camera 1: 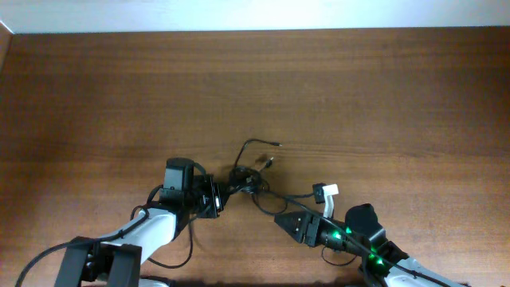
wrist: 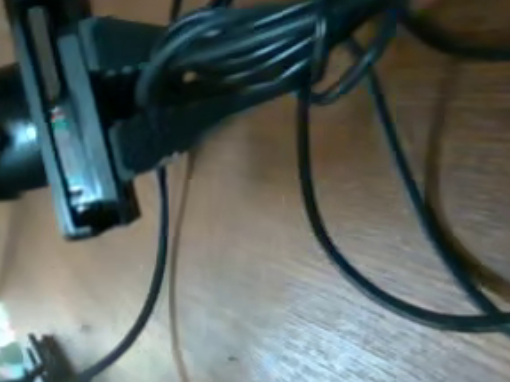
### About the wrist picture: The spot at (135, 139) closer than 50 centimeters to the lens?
yes

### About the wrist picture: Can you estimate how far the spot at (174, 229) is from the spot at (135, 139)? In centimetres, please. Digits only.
12.4

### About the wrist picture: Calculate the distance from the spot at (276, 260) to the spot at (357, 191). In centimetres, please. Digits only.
5.2

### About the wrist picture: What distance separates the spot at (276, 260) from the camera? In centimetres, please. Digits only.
24.3

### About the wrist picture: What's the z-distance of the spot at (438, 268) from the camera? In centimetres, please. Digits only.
17.7

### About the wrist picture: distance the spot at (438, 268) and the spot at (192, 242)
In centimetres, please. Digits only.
15.7

